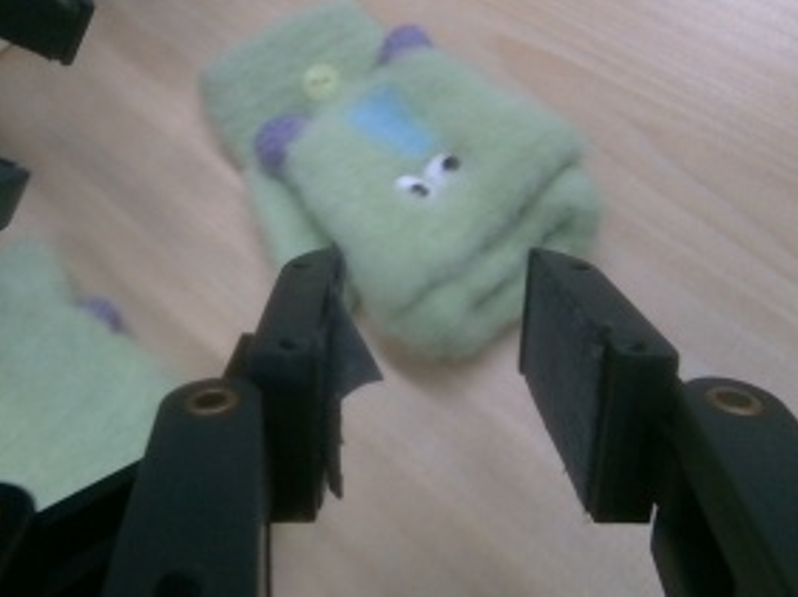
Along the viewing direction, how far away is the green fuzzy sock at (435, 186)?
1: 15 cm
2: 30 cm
1
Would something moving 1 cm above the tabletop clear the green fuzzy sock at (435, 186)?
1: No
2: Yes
1
